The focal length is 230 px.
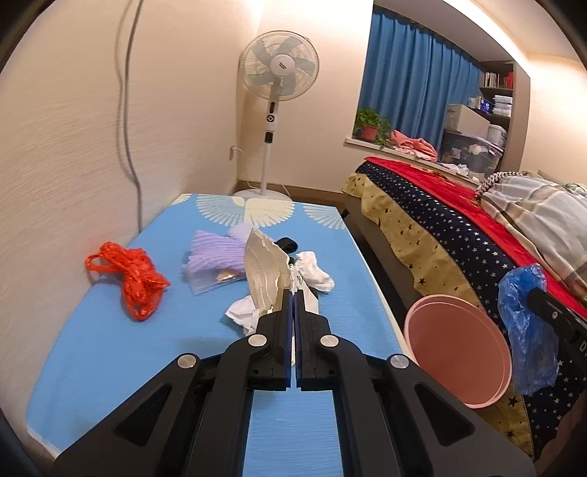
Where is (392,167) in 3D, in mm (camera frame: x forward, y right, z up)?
(892, 433, 319)

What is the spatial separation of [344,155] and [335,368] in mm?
1664

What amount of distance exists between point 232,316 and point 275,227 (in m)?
0.278

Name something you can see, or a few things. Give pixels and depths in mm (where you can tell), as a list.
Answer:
- orange net [135, 278]
- bin [455, 348]: 356 mm
- bag [528, 330]
- wall [73, 146]
- crumpled white paper wrapper [265, 271]: 151 mm
- standing fan [277, 84]: 1053 mm

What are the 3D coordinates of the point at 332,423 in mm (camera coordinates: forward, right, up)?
(170, 39, -185)

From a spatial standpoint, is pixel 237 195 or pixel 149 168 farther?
pixel 237 195

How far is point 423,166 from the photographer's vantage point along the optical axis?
1574 millimetres

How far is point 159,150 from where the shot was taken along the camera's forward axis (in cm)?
41.2

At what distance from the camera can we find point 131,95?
251mm

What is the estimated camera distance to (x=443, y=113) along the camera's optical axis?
1842 mm

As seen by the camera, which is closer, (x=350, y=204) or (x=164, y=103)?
(x=164, y=103)

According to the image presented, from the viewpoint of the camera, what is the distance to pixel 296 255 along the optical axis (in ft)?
1.311

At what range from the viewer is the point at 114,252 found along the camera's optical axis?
0.835 ft

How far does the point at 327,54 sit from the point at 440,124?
5.336 feet

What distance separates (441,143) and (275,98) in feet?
6.802

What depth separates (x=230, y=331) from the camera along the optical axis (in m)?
0.259

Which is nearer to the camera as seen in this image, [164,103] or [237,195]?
[164,103]

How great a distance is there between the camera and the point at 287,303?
10.8 cm
